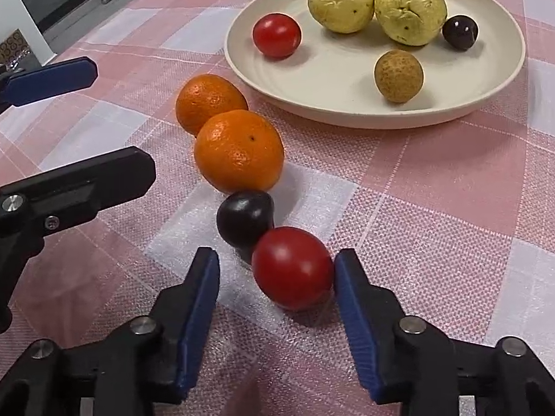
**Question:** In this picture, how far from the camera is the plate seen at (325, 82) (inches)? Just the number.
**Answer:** 8.0

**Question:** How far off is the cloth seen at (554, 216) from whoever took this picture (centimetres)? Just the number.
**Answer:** 12.1

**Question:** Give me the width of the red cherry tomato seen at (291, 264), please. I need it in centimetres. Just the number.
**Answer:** 3.1

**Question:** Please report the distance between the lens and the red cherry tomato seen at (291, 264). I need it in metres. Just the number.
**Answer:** 0.112

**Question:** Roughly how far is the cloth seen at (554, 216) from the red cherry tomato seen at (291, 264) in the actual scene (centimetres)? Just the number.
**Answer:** 12.3

